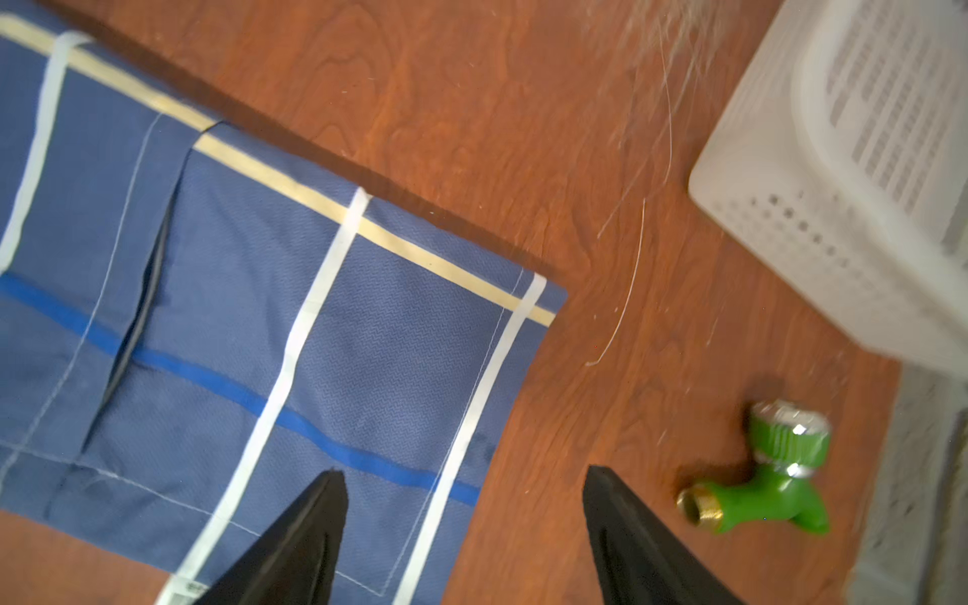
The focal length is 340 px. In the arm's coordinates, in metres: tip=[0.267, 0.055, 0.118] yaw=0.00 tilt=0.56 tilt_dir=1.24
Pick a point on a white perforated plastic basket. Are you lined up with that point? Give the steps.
White perforated plastic basket: pixel (832, 169)
Going straight down, the gripper lands at: (438, 405)
Error right in the image ≈ 0.159 m
Error up in the image ≈ 0.107 m
Image right, in the arm's axes = (cos(yaw), sin(yaw)) = (cos(0.00), sin(0.00)) = (1.000, 0.000)
Image up, in the arm's axes = (-sin(yaw), cos(yaw)) = (0.000, 1.000)
Move = error right × image right + error up × image up = 0.159 × (1.000, 0.000) + 0.107 × (0.000, 1.000) = (0.159, 0.107) m
New position = tip + move = (0.267, 0.055) + (0.159, 0.107) = (0.426, 0.162) m
Length of the move = √(0.159² + 0.107²) = 0.192 m
Lined up (within 0.02 m)? 0.192 ≥ 0.02, so no
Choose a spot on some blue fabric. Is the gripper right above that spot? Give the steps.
Blue fabric: pixel (119, 473)
Going straight down, the gripper lands at: (438, 405)
Error right in the image ≈ -0.158 m
Error up in the image ≈ -0.025 m
Image right, in the arm's axes = (cos(yaw), sin(yaw)) = (cos(0.00), sin(0.00)) = (1.000, 0.000)
Image up, in the arm's axes = (-sin(yaw), cos(yaw)) = (0.000, 1.000)
Move = error right × image right + error up × image up = -0.158 × (1.000, 0.000) + (-0.025) × (0.000, 1.000) = (-0.158, -0.025) m
New position = tip + move = (0.267, 0.055) + (-0.158, -0.025) = (0.109, 0.030) m
Length of the move = √((-0.158)² + (-0.025)²) = 0.160 m
Lined up (within 0.02 m)? 0.160 ≥ 0.02, so no
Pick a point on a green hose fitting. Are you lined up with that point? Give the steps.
Green hose fitting: pixel (788, 435)
Going straight down, the gripper lands at: (438, 405)
Error right in the image ≈ 0.218 m
Error up in the image ≈ -0.020 m
Image right, in the arm's axes = (cos(yaw), sin(yaw)) = (cos(0.00), sin(0.00)) = (1.000, 0.000)
Image up, in the arm's axes = (-sin(yaw), cos(yaw)) = (0.000, 1.000)
Move = error right × image right + error up × image up = 0.218 × (1.000, 0.000) + (-0.020) × (0.000, 1.000) = (0.218, -0.020) m
New position = tip + move = (0.267, 0.055) + (0.218, -0.020) = (0.485, 0.035) m
Length of the move = √(0.218² + (-0.020)²) = 0.219 m
Lined up (within 0.02 m)? 0.219 ≥ 0.02, so no
